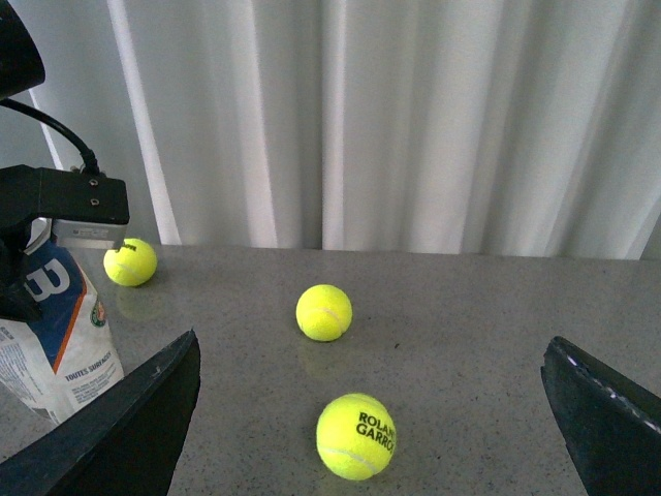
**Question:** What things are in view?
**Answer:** Three tennis balls, a printed package, a black device with a cable, gripper fingers, a grey surface and a curtain.

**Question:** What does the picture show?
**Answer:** It shows yellow tennis balls and a printed package on a dark grey surface in front of a pale curtain, seen from a gripper's camera.

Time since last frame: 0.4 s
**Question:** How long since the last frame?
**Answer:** 0.4 s

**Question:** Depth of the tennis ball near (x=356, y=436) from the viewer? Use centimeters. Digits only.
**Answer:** 33.0

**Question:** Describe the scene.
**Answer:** Three yellow tennis balls sit on a dark grey speckled surface, with a pale curtain behind them. On the left is a white, blue and orange package, partly hidden by a black device with a cable. Two dark gripper fingers reach in from the lower corners.

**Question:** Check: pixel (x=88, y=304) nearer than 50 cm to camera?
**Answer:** Yes

